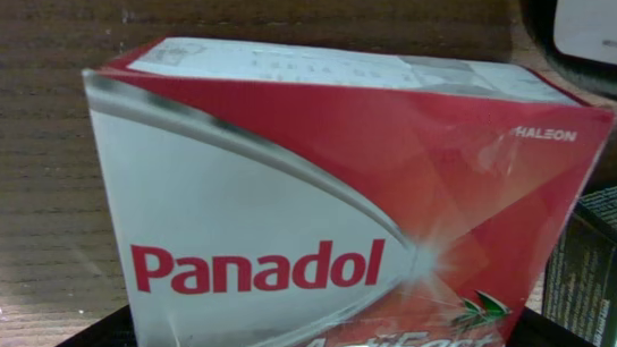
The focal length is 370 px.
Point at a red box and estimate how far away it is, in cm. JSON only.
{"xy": [322, 230], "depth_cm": 5.5}
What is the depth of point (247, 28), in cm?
6.8
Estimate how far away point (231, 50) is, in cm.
5.9
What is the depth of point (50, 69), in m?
0.067
